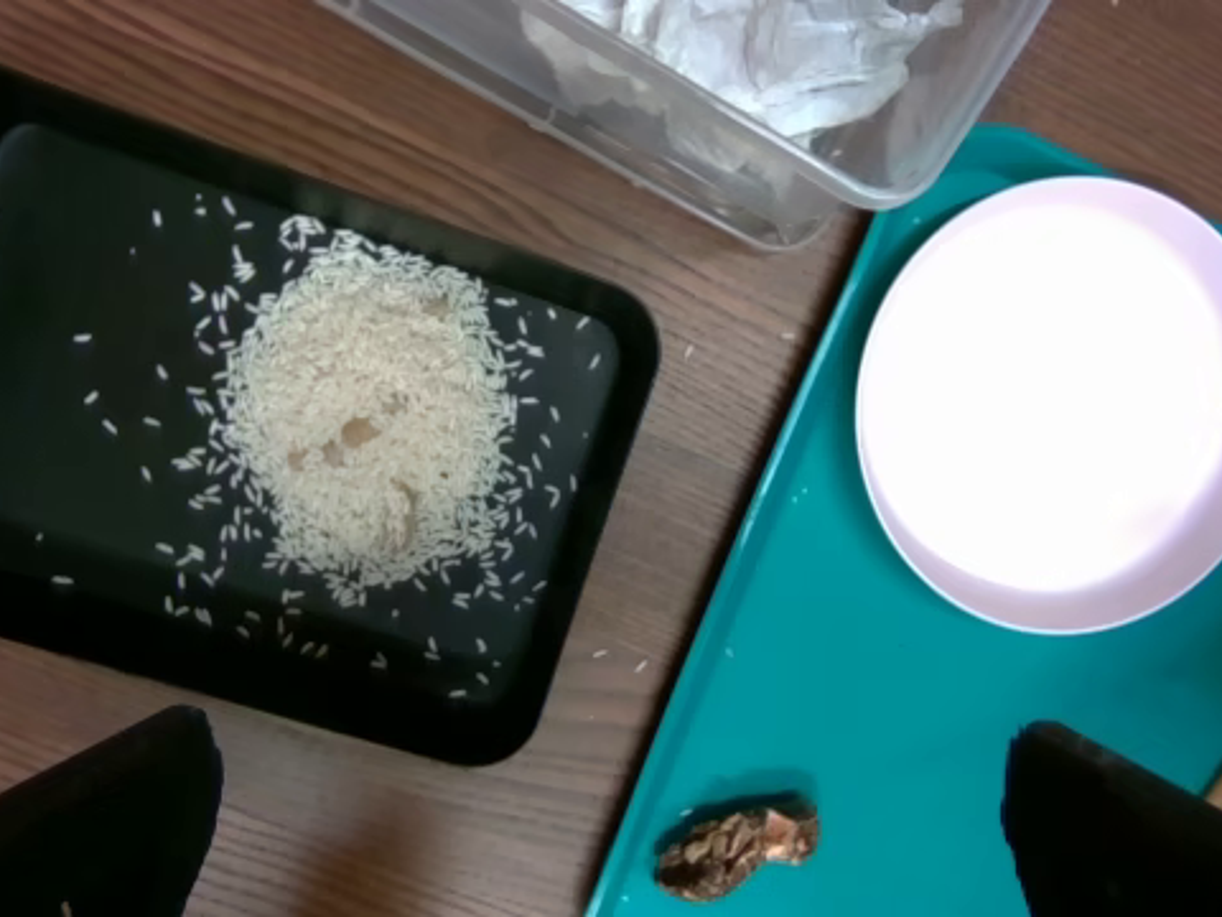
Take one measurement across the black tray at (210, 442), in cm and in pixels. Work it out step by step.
Actual span ≈ 19.9 cm
Edges: (143, 673), (289, 175)
Apparent span = √((289 - 143)² + (673 - 175)²) = 519 px
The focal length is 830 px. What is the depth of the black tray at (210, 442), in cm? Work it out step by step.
Depth = focal length × actual span / apparent span = 830 × 19.9 / 519 = 31.8 cm
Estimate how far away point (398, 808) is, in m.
0.345
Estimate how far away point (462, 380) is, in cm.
32.7
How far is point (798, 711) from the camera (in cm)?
35.6
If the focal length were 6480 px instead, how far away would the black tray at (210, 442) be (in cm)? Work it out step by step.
Depth = focal length × actual span / apparent span = 6480 × 19.9 / 519 = 248.5 cm
